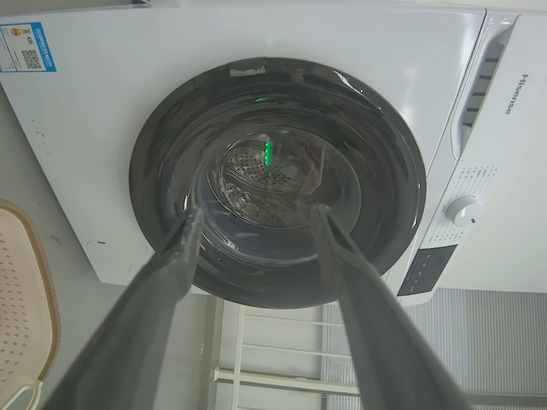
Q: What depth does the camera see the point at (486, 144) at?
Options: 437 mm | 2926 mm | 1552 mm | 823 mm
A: 437 mm
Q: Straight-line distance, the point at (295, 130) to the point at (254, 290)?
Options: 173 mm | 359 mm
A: 359 mm
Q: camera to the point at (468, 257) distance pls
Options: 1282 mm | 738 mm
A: 738 mm
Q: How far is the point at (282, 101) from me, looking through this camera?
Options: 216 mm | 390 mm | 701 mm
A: 390 mm
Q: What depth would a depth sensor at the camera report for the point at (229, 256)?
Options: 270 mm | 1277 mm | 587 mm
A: 587 mm
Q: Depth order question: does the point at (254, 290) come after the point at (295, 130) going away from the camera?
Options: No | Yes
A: Yes
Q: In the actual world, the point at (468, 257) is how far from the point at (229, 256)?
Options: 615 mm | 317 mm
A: 615 mm
